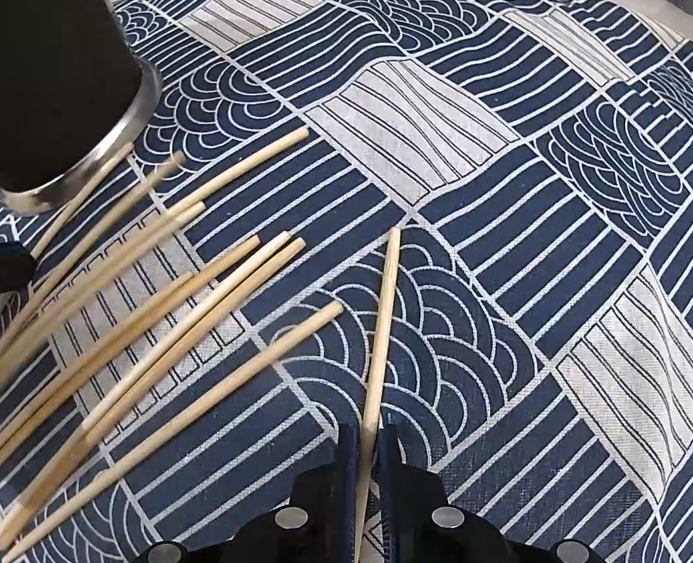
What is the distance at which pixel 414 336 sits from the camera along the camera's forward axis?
0.138m

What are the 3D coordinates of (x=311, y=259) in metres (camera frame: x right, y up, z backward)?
(-0.013, 0.008, -0.151)

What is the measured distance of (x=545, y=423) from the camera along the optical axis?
0.124 m

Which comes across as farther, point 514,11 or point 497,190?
point 514,11

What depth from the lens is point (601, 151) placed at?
0.556ft

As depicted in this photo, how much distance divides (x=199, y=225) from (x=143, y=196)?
36 mm

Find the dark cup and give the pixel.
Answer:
(0, 42)

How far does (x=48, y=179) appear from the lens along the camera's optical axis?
6.48 inches

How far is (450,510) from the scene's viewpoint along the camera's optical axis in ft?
0.246

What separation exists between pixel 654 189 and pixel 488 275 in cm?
11.7

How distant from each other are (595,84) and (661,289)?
0.423 ft

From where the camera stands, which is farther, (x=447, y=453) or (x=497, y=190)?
(x=497, y=190)

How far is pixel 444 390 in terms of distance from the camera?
5.14 inches

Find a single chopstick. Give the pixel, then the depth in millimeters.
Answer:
(385,307), 141 millimeters

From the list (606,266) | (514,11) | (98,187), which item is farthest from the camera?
(514,11)

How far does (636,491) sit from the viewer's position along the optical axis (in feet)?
0.363

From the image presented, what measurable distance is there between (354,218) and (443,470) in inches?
3.84

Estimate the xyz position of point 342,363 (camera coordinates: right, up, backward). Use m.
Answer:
(-0.001, -0.028, -0.136)

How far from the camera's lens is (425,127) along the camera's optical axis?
0.174 metres
